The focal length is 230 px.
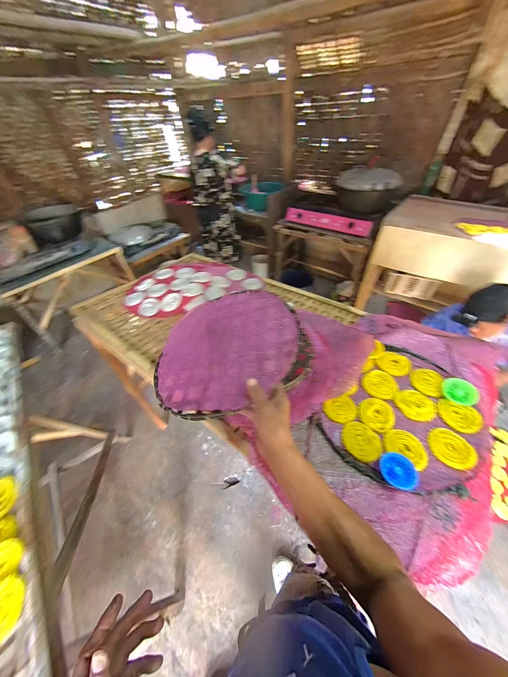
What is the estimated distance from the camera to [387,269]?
1.73 meters

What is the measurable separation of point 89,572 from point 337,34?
3.38 m

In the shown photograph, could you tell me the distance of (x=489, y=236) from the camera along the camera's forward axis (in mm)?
1243

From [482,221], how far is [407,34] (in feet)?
3.87

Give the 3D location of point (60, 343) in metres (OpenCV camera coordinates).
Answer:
(-1.726, 0.044, 2.072)

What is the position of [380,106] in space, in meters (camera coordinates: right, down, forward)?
(0.913, -1.673, 1.675)

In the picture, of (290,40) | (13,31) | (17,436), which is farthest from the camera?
(290,40)

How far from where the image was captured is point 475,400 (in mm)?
501

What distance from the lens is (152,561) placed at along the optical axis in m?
1.08

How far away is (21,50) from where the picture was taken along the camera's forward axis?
4.746 feet

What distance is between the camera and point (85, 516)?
772 mm

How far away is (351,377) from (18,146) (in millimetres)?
2721

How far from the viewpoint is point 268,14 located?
168.0 centimetres

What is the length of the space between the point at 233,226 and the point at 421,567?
2319mm

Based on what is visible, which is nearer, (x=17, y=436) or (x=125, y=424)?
(x=17, y=436)

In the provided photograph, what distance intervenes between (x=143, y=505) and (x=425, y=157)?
2871 millimetres

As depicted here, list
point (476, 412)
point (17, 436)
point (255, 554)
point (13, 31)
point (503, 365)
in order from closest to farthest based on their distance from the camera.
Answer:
point (476, 412) → point (17, 436) → point (255, 554) → point (503, 365) → point (13, 31)

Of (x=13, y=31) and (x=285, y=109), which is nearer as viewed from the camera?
(x=13, y=31)

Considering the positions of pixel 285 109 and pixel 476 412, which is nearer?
pixel 476 412

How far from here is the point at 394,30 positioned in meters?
1.39

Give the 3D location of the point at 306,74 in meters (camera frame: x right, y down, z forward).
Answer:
(0.405, -2.037, 1.794)

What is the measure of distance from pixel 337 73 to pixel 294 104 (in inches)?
13.88

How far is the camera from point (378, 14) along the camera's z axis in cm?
137.9
